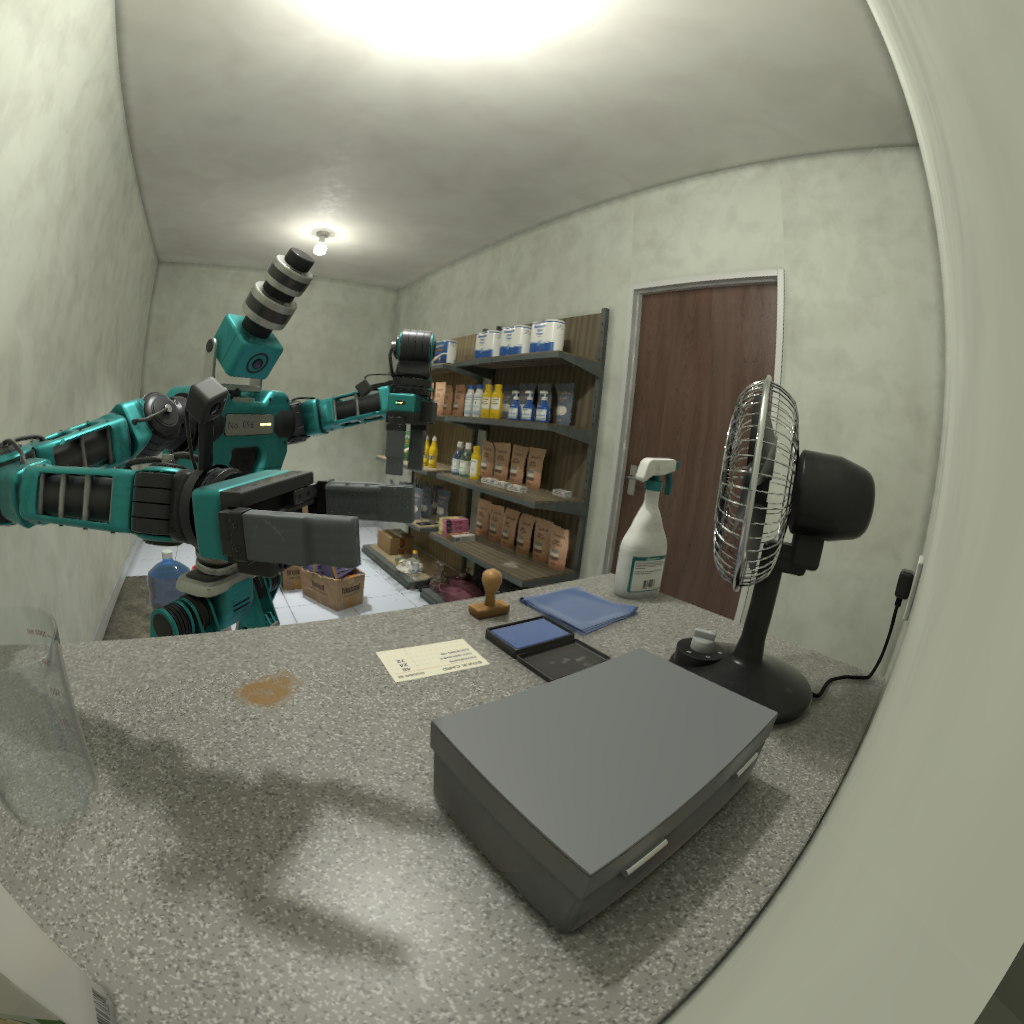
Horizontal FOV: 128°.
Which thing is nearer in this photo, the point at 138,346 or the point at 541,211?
the point at 541,211

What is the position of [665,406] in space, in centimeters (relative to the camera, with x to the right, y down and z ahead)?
(74.1, -50.9, 209.3)

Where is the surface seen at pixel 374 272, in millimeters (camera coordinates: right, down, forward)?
(-1309, -2280, 3827)

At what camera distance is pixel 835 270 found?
130.0cm

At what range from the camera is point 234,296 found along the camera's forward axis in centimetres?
343.7

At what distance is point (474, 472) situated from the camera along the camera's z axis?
2.762 m

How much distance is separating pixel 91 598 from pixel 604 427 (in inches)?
113.53

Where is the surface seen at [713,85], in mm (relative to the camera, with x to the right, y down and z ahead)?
(731, -1547, 1032)

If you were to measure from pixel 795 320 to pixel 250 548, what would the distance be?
194.8cm

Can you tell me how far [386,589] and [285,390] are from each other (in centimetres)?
232.7

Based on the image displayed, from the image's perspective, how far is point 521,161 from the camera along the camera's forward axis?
1847 millimetres

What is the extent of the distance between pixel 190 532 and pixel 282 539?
114 millimetres

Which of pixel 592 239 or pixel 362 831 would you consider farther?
pixel 592 239

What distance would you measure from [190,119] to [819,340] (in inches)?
114.13

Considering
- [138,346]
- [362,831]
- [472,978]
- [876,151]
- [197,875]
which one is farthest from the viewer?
[138,346]

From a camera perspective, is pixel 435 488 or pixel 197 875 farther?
pixel 435 488

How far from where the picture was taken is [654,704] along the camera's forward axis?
1.165ft

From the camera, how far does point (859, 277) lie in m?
1.227

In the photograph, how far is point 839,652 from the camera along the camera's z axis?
54.72 inches

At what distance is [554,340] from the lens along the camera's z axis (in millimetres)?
2269

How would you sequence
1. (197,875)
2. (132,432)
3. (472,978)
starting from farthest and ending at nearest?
(132,432) → (197,875) → (472,978)

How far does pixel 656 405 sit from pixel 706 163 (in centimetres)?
125.7

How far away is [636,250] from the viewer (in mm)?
2068
